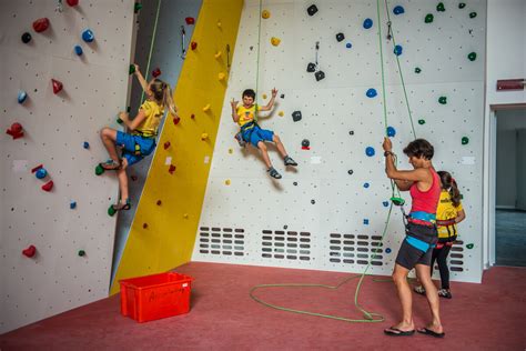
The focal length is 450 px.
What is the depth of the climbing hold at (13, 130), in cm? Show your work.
Edges: (6, 130), (24, 130)
Real size ≈ 10.9 cm
Apparent size = 24 − 6 = 18 px
Distance from the camera = focal length × real size / apparent size = 450 × 10.9 / 18 = 272.5 cm
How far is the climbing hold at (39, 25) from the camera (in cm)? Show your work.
Edges: (32, 25), (49, 25)
Real size ≈ 10.8 cm
Apparent size = 49 − 32 = 17 px
Distance from the camera = focal length × real size / apparent size = 450 × 10.8 / 17 = 285.9 cm
